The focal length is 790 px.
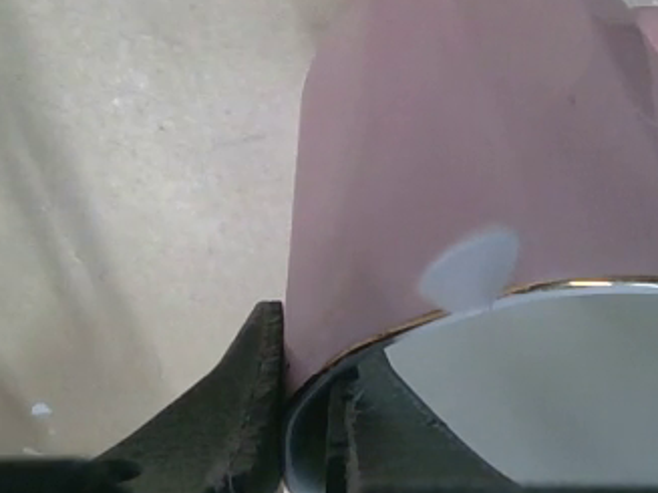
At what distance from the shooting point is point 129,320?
10.05 inches

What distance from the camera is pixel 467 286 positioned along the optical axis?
96mm

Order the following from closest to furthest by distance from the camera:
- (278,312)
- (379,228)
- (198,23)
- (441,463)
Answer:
1. (441,463)
2. (379,228)
3. (278,312)
4. (198,23)

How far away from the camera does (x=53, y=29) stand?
0.663 ft

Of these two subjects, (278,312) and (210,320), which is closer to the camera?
(278,312)

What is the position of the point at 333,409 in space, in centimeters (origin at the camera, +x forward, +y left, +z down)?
(9.5, -0.1, 1.9)

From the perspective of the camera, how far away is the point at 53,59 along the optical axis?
8.14 inches

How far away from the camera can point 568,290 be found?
0.306 feet

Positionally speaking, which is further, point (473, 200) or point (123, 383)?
point (123, 383)

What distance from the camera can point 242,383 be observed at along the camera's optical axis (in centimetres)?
10.2

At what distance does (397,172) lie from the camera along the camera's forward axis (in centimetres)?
11.4

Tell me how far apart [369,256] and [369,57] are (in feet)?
0.154

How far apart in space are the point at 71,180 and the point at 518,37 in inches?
5.79

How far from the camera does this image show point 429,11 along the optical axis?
137mm

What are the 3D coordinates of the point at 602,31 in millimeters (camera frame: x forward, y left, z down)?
(126, -46, -36)

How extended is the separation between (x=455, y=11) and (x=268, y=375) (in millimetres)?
71
